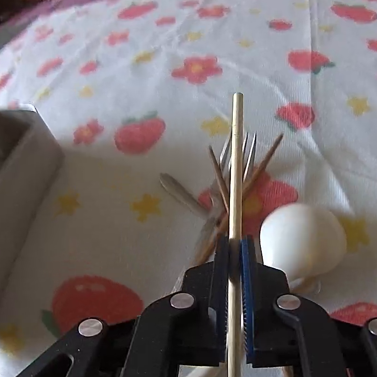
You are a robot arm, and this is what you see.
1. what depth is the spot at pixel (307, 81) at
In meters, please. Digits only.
0.265
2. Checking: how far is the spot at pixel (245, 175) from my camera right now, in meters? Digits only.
0.215
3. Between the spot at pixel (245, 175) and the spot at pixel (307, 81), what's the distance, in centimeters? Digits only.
13.4
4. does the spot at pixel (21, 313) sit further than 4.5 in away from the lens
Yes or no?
Yes
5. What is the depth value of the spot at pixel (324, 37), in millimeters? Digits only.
310
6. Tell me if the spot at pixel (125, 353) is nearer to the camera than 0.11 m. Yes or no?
Yes
